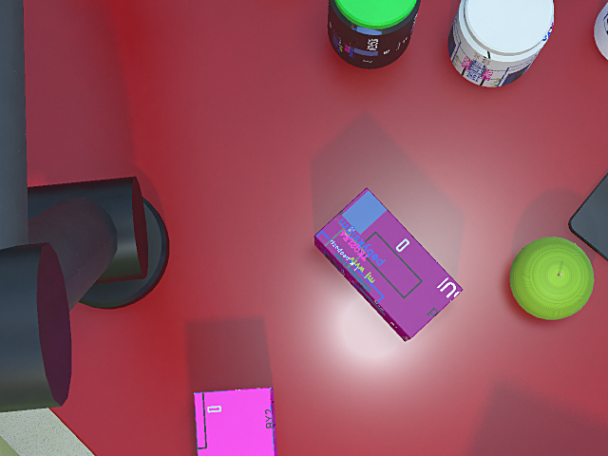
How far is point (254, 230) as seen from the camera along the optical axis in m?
1.214

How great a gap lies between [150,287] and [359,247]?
0.200 meters

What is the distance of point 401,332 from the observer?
1156 mm

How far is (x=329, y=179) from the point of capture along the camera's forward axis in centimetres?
121.9

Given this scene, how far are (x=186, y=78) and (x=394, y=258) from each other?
276 mm

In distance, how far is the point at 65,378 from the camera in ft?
2.277

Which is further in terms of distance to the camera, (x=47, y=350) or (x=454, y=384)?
(x=454, y=384)

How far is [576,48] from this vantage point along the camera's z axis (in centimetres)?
123.2

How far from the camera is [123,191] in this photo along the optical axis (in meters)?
1.051

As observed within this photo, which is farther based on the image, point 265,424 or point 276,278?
point 276,278

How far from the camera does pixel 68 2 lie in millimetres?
1243

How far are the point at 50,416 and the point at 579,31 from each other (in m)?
1.019

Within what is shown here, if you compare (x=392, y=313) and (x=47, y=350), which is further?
(x=392, y=313)

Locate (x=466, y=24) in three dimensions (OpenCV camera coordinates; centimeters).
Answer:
(14.2, -17.7, 111.6)

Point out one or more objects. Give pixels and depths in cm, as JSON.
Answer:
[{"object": "box", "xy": [387, 265], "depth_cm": 113.1}]

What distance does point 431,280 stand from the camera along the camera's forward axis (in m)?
1.129

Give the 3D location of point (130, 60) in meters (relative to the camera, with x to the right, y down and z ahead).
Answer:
(-0.167, -0.161, 1.235)

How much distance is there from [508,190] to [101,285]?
39.2cm
